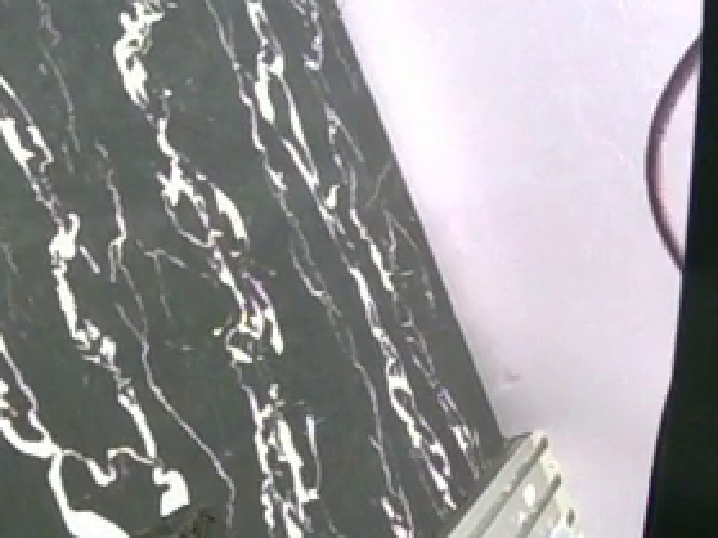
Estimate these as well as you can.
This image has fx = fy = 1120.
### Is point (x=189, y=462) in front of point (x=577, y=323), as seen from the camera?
Yes.

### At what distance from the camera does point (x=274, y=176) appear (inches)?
Estimated at 22 in.

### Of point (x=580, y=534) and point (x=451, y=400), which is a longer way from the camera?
The farther one is point (x=580, y=534).

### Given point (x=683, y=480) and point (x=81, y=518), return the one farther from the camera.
Point (x=81, y=518) is the farther one.

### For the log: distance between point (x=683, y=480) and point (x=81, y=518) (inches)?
Best guess: 11 in.

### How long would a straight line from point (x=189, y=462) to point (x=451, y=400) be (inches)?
About 11 in.

